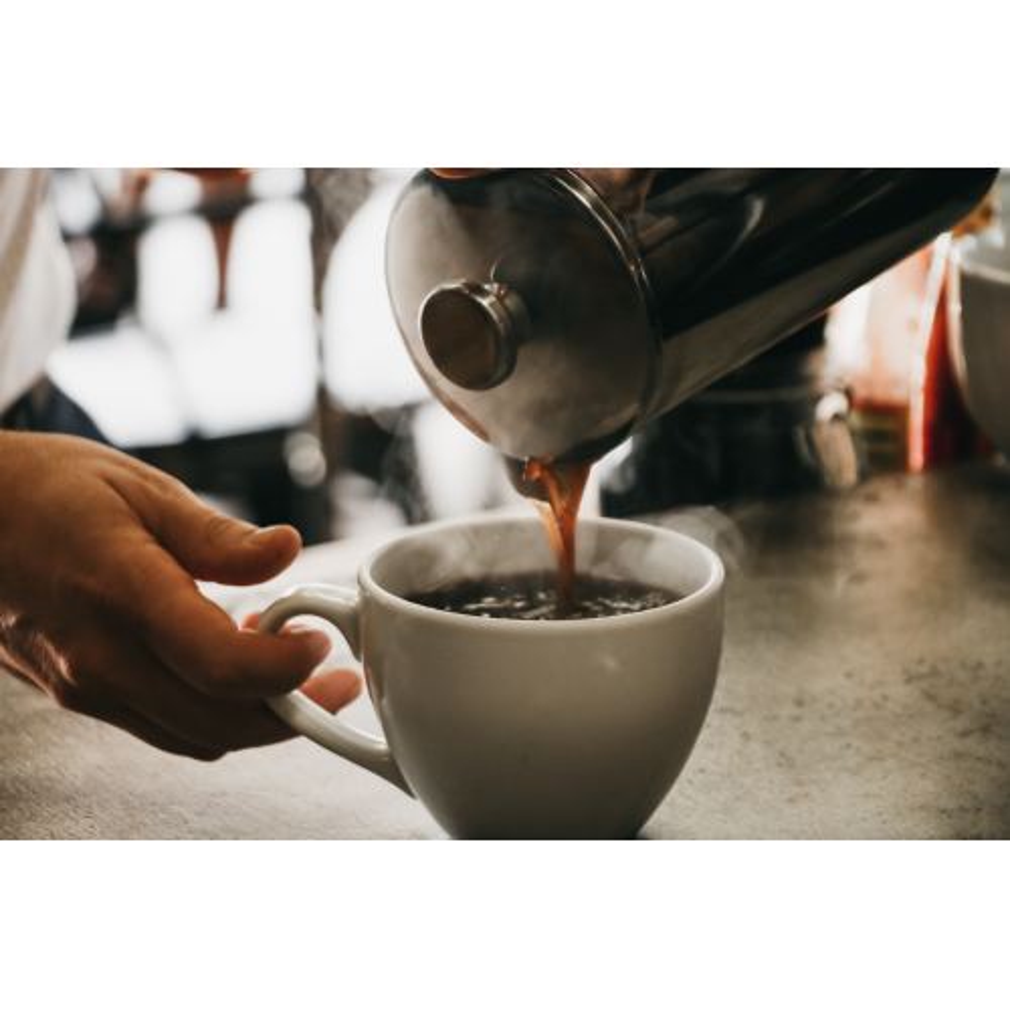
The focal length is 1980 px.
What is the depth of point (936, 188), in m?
0.60
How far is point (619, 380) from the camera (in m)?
0.56
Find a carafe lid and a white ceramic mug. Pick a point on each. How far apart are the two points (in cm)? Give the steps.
Carafe lid: at (524, 310), depth: about 55.0 cm
White ceramic mug: at (524, 679), depth: about 57.2 cm
Gap across the image: about 10.5 cm
Depth gap = 57.2 - 55.0 = 2.2 cm
Straight-line distance = sqrt(gap across the image^2 + depth gap^2) = sqrt(10.5^2 + 2.2^2) = 10.7 cm
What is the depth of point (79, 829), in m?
0.63
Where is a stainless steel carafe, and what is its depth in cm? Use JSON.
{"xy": [635, 283], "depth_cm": 55.0}
